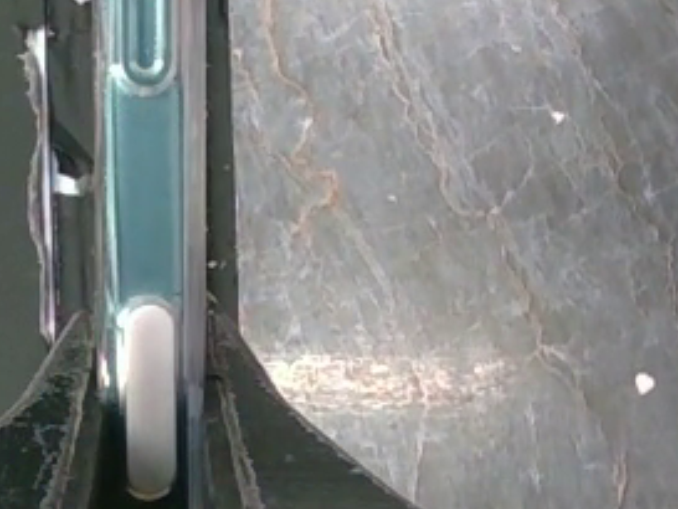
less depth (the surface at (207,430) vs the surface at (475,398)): The surface at (207,430)
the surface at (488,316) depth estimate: 41 cm
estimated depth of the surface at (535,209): 40 cm
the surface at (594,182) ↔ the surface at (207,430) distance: 31 cm
